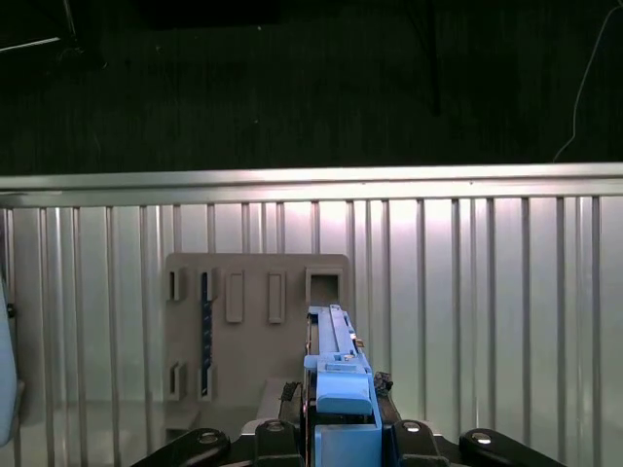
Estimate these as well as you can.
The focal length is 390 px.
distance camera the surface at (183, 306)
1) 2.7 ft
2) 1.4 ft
2) 1.4 ft

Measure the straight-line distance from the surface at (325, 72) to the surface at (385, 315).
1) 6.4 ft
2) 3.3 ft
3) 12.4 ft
2) 3.3 ft

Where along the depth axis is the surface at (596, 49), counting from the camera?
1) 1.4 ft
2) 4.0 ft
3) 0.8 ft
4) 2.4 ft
2) 4.0 ft

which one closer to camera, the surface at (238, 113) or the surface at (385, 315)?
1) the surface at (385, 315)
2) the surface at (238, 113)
1) the surface at (385, 315)

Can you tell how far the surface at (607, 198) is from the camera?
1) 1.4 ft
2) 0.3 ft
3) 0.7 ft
1) 1.4 ft

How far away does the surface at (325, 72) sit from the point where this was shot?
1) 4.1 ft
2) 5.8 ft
1) 4.1 ft

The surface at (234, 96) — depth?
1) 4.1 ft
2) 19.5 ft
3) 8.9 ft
1) 4.1 ft

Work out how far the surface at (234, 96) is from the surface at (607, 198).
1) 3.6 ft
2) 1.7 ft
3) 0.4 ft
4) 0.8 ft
1) 3.6 ft

